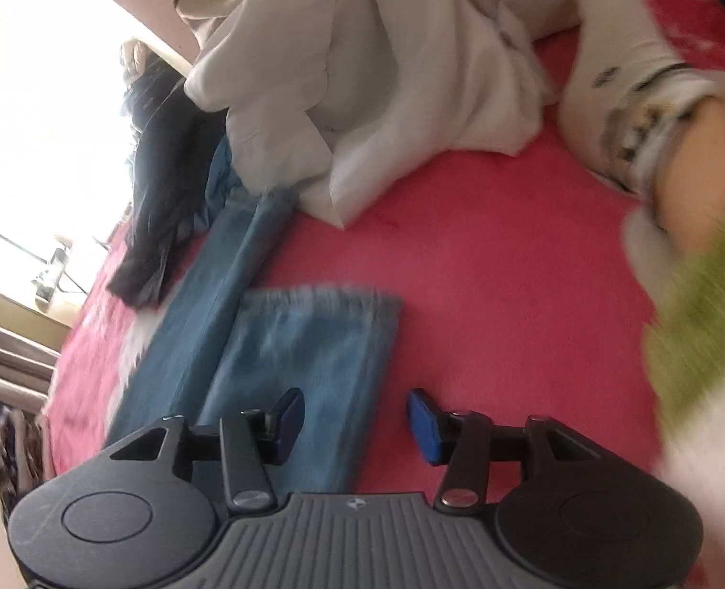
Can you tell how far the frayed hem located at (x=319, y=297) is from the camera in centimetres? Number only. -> 20.1
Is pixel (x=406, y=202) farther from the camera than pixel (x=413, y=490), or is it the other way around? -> pixel (x=406, y=202)
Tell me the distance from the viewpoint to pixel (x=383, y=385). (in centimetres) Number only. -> 17.2
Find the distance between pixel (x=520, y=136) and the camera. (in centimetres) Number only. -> 18.5
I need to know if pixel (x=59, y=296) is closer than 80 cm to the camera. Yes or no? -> no
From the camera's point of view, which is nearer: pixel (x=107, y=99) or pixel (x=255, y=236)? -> pixel (x=255, y=236)
